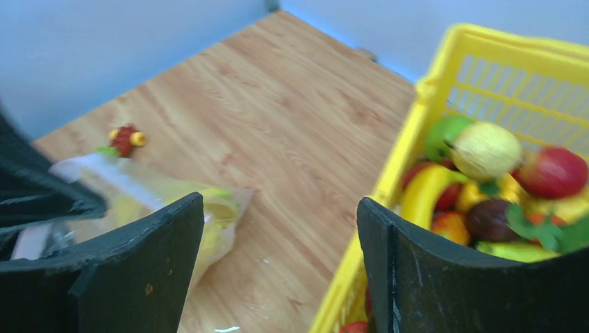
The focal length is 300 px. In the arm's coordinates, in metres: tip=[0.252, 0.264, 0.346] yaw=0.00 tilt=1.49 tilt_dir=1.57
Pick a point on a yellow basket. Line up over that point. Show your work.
Yellow basket: at (508, 79)
Spot straight below the gripper: (294, 312)
Error right in the picture ≈ 0.285 m
Error up in the picture ≈ 0.242 m
Picture right, in the arm's axes = (cos(yaw), sin(yaw)) = (cos(0.00), sin(0.00)) = (1.000, 0.000)
Picture up, in the arm's axes = (-sin(yaw), cos(yaw)) = (0.000, 1.000)
Move = error right × picture right + error up × picture up = 0.285 × (1.000, 0.000) + 0.242 × (0.000, 1.000) = (0.285, 0.242) m
Goal = tip + move = (0.252, 0.264) + (0.285, 0.242) = (0.537, 0.506) m
Length of the move = √(0.285² + 0.242²) = 0.374 m
Lined up already (within 0.02 m)? 0.374 ≥ 0.02, so no
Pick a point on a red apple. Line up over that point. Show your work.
Red apple: at (551, 176)
Spot straight below the gripper: (294, 312)
Error right in the picture ≈ 0.338 m
Error up in the picture ≈ 0.138 m
Picture right, in the arm's axes = (cos(yaw), sin(yaw)) = (cos(0.00), sin(0.00)) = (1.000, 0.000)
Picture up, in the arm's axes = (-sin(yaw), cos(yaw)) = (0.000, 1.000)
Move = error right × picture right + error up × picture up = 0.338 × (1.000, 0.000) + 0.138 × (0.000, 1.000) = (0.338, 0.138) m
Goal = tip + move = (0.252, 0.264) + (0.338, 0.138) = (0.590, 0.402) m
Length of the move = √(0.338² + 0.138²) = 0.365 m
Lined up already (within 0.02 m)? 0.365 ≥ 0.02, so no
